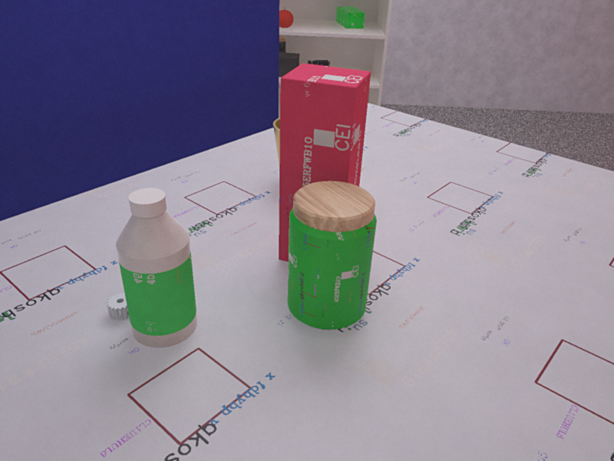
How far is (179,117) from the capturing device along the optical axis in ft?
3.729

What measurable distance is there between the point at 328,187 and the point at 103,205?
373mm

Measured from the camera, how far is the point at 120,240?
0.443 meters

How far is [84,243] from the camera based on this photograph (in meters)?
0.627

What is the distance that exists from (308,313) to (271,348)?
49mm

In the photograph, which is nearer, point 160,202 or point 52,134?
point 160,202

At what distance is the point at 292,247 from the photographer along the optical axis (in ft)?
1.586

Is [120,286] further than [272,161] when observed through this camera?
No

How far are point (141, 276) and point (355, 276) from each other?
19.2 cm

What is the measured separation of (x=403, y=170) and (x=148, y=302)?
52.3 cm

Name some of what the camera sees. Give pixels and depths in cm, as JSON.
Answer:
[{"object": "jar", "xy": [330, 253], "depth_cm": 45.7}, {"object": "gear", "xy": [117, 307], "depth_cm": 50.5}]

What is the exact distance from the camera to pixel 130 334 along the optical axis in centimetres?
49.6

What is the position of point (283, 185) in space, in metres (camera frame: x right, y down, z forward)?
(-0.026, -0.049, 0.560)

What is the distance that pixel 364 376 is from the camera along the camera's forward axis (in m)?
0.461

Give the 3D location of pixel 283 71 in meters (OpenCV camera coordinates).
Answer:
(-0.097, -0.656, 2.113)

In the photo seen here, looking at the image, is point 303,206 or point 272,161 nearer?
point 303,206

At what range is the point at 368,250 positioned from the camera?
474mm

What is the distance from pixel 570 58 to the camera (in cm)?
302.1
